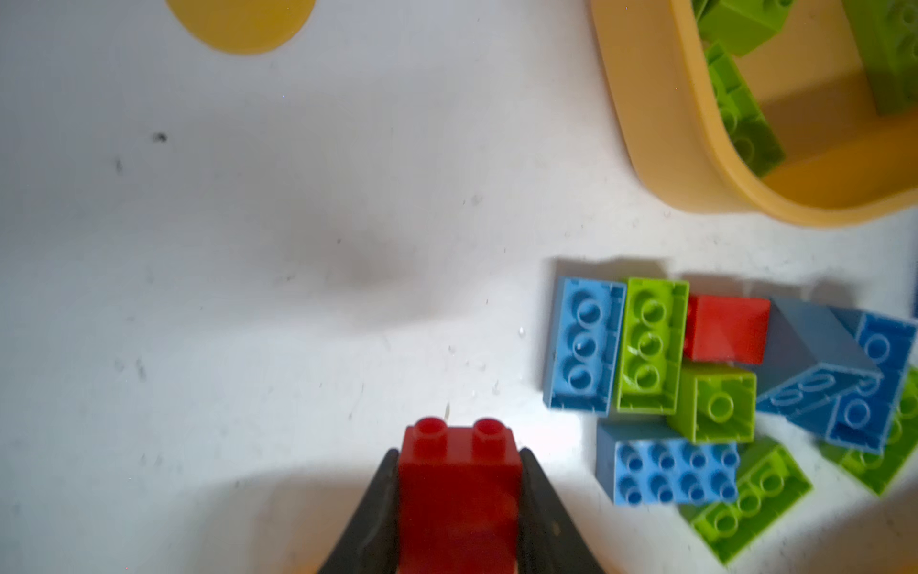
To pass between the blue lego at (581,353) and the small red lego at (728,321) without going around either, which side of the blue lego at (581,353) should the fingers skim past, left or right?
Right

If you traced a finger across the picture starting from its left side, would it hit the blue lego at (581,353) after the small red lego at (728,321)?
No

